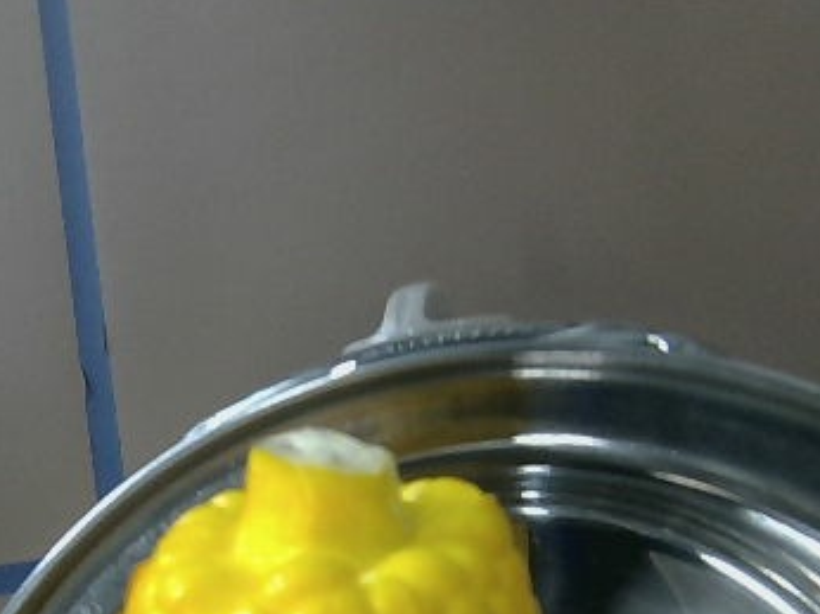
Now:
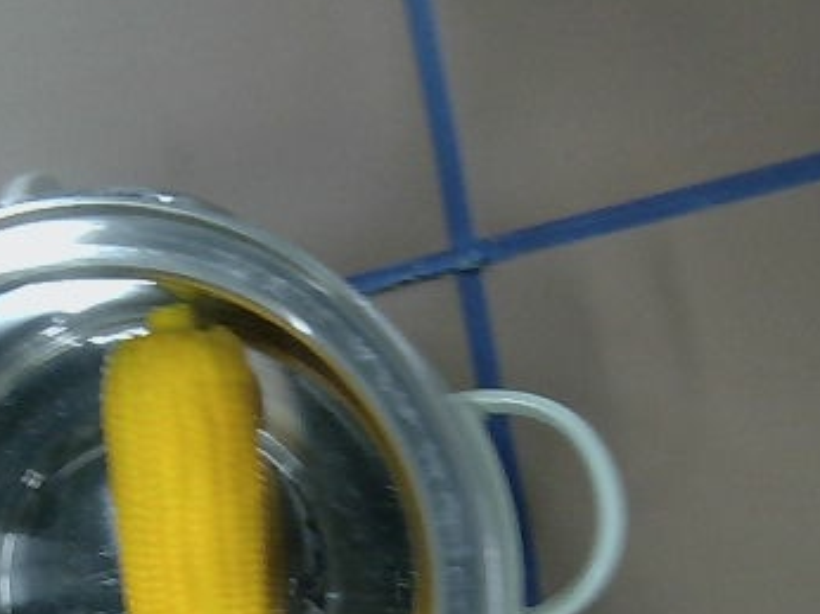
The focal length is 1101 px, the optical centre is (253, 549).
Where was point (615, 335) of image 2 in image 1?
out of view
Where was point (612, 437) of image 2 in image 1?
out of view
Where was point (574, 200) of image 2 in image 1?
out of view
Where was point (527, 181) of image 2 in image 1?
out of view
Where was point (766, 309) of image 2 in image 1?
out of view
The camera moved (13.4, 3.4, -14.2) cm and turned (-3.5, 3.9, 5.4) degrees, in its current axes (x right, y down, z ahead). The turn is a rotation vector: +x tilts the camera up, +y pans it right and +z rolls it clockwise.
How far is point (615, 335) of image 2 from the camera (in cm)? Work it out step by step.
Same point in image 1: out of view, so can't triangulate
Depth ≈ 42.6 cm
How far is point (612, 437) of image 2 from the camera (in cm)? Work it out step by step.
Same point in image 1: out of view, so can't triangulate
Depth ≈ 42.9 cm
